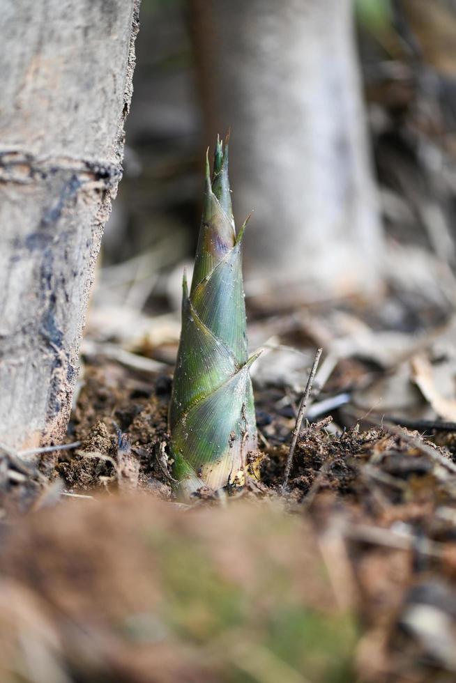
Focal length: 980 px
The length of the thin twig located at (300, 419) is about 8cm.
The real-world width of the young bamboo sprout is close to 4cm.
The image puts the young bamboo sprout at a depth of 54cm.
The range from the camera to the thin twig located at (300, 419) is 56cm.
The real-world distance between the thin twig located at (300, 419) and the young bamboo sprout located at (213, 352) is approximately 6cm.
A ruler laid along the young bamboo sprout would read about 19cm.
